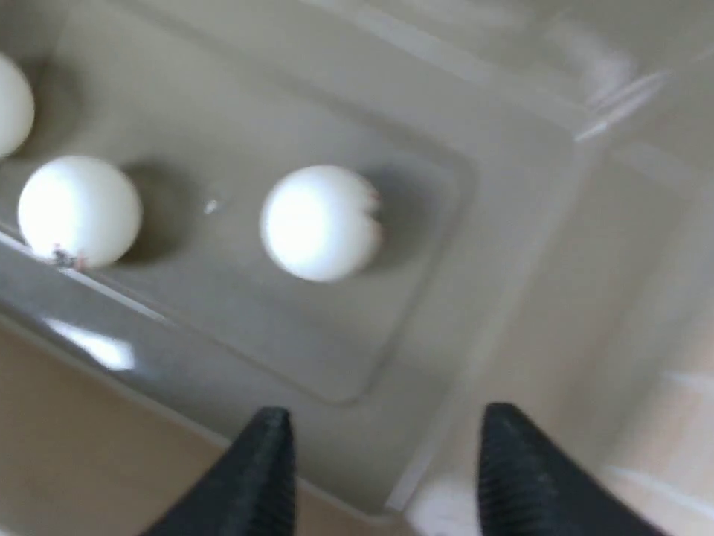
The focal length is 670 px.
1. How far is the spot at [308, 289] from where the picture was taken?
~26.4 centimeters.
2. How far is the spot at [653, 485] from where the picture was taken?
~25.0 centimeters.
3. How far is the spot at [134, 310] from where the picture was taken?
~27.0 centimeters.
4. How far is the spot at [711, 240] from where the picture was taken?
~16.0 centimeters.
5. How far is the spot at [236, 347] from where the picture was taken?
~26.6 centimeters.
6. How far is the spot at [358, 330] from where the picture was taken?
~26.1 centimeters.
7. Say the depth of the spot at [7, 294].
~27.5 centimeters.
